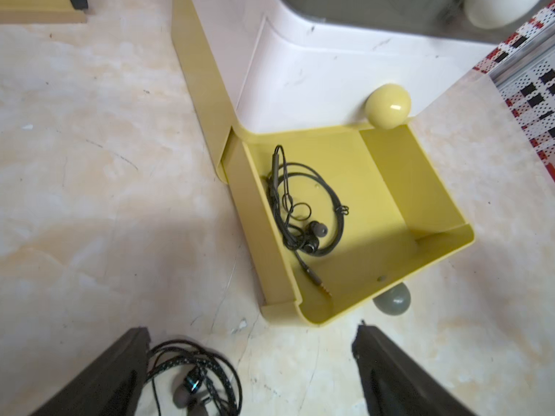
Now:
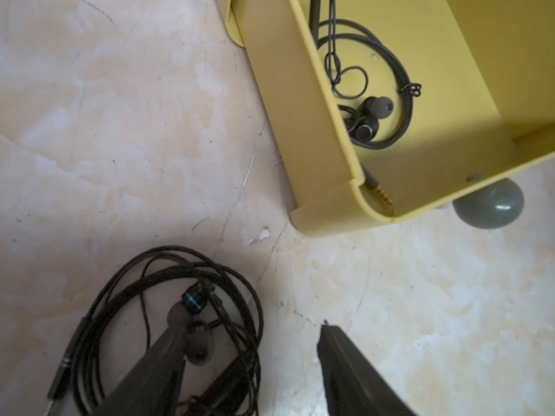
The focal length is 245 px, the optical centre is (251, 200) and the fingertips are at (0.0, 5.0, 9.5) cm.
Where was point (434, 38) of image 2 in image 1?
[357, 170]
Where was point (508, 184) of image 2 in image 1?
[401, 286]
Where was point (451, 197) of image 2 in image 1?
[365, 300]
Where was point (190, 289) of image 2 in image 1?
[190, 373]
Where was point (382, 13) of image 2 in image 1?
[323, 153]
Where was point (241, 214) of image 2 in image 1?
[226, 310]
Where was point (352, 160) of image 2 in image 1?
[295, 288]
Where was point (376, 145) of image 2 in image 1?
[320, 251]
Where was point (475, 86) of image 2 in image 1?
[387, 202]
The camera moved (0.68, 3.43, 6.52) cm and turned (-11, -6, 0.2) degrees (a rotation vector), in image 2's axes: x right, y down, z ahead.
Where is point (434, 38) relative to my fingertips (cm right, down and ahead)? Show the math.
Match in image 1: (357, 170)
Lens distortion: small, but non-square pixels can throw off triangulation
Depth by eye ≈ 19.7 cm
Right of the camera ≈ 14.7 cm
Down from the camera ≈ -12.3 cm
From the fingertips = (right, down, depth) - fingertips = (14.7, -12.3, 19.7) - (0.0, 5.0, 9.5) = (14.7, -17.3, 10.2) cm
Is that point where the fingertips would close? no
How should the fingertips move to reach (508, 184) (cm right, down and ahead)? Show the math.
Match in image 1: (401, 286)
Lens distortion: small
Corrected for the turn = (401, 286) rotated by (11, 6, -0.2) degrees = (430, 240)
Parallax in x = 430 - 508 = -78 px
Pixels from centre = 430 - 251 = 179 px
Depth = (focal length * move right - pixels from centre * move ahead) / parallax = (245 * 0.68 - 179 * 6.52) / (-78) = (166.6 - 1167.08) / (-78) = -1000.48 / (-78) = 12.8 cm
Right of the camera = (x - centre x) * depth / focal length = (508 - 251) * 12.8 / 245 = 13.4 cm
Down from the camera = (y - centre y) * depth / focal length = (184 - 200) * 12.8 / 245 = -0.8 cm
From the fingertips = (right, down, depth) - fingertips = (13.4, -0.8, 12.8) - (0.0, 5.0, 9.5) = (13.4, -5.8, 3.3) cm
Is that point where the fingertips would close? no
